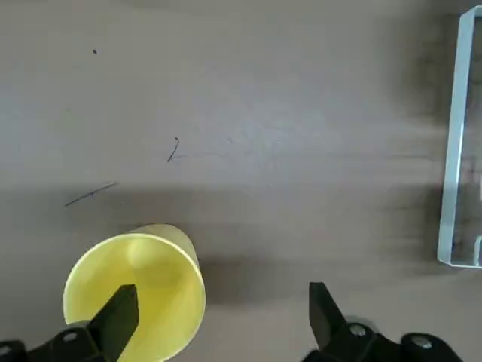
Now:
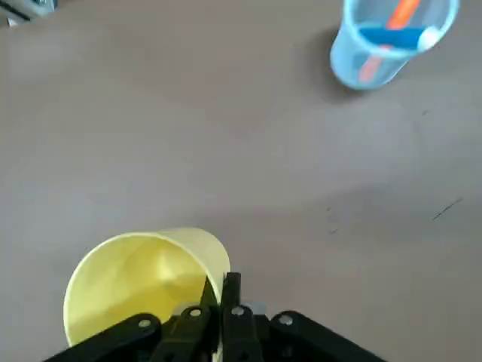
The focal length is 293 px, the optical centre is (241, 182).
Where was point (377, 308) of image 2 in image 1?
out of view
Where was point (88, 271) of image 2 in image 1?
moved
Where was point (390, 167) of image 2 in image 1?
[23, 114]
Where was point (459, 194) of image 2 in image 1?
[108, 178]
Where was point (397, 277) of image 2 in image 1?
out of view
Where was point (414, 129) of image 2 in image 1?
[72, 69]
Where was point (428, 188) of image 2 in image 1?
[69, 159]
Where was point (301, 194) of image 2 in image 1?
out of view
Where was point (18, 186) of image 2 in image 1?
out of view
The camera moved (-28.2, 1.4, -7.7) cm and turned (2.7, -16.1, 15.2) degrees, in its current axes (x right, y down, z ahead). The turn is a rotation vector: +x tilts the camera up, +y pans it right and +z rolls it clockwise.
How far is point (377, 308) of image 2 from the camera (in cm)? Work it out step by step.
In image 1: out of view, so can't triangulate
Depth ≈ 34.5 cm
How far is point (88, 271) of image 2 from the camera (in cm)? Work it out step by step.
In image 1: it moved, so can't triangulate
Depth ≈ 14.8 cm
